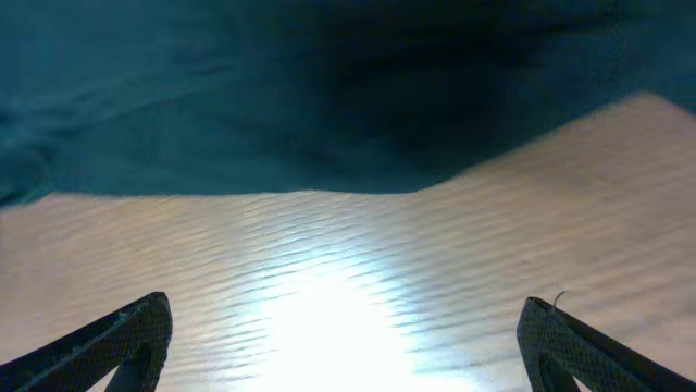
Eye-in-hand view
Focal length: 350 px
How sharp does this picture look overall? Quite blurry and soft
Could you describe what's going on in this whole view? A dark teal cloth lies across the upper part of a light brown surface with a wood-like grain. A bright glare shines off the surface near the bottom centre. Two black gripper fingers poke in from the lower left and lower right corners.
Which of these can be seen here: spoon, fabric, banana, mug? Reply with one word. Fabric
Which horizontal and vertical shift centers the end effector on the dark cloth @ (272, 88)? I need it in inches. left: 1.5 inches / up: 1.8 inches
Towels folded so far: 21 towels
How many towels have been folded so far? So far, 21 towels have been folded.
